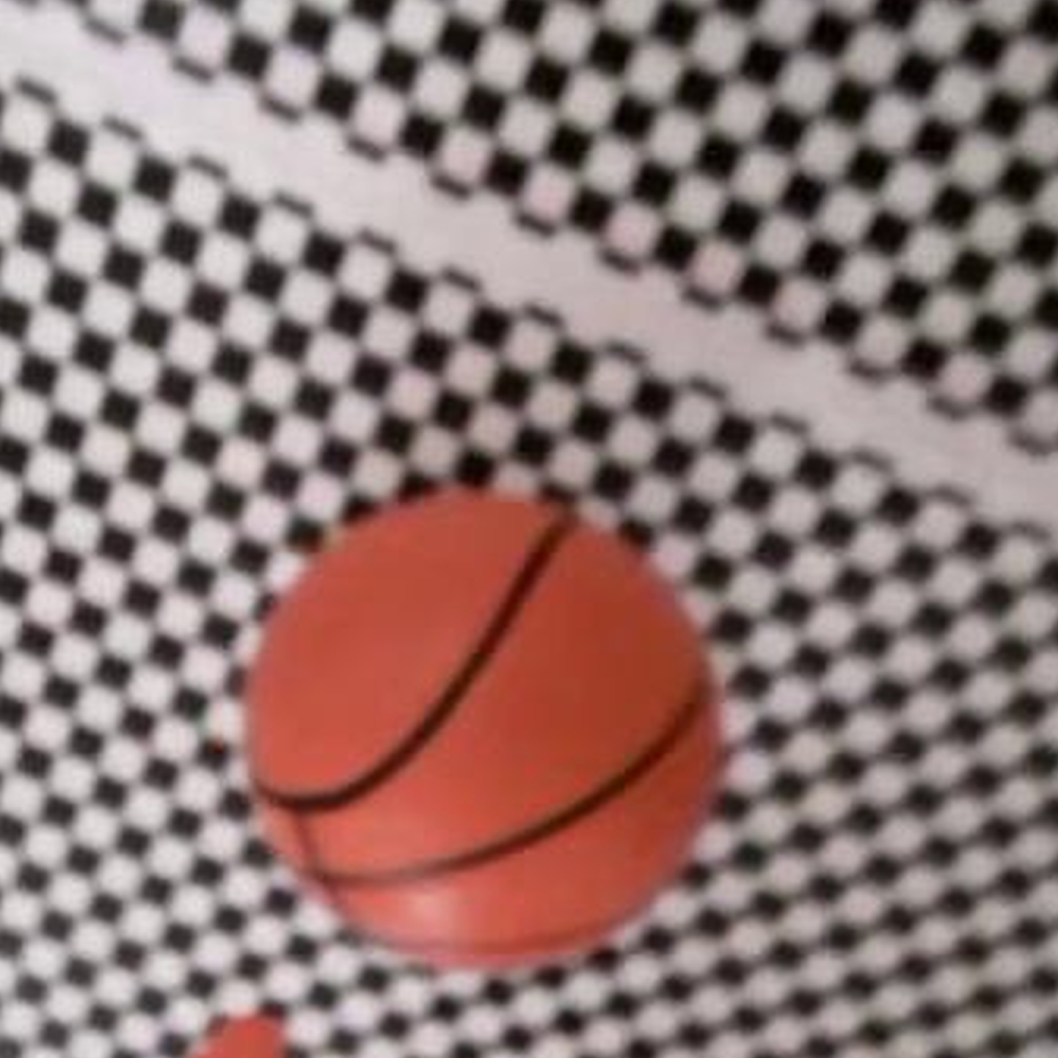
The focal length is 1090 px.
Q: will need to grip the basketball at (481, 729), how wide is it
A: About 0.055 meters.
